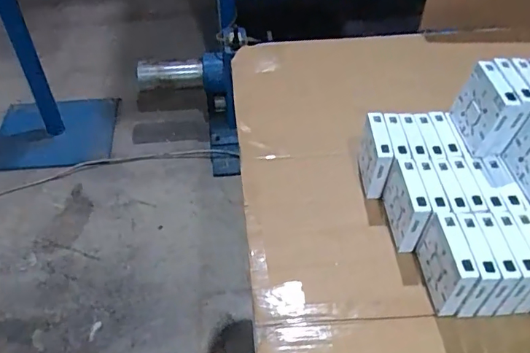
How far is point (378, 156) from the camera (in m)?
0.663
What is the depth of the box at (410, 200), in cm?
61.7
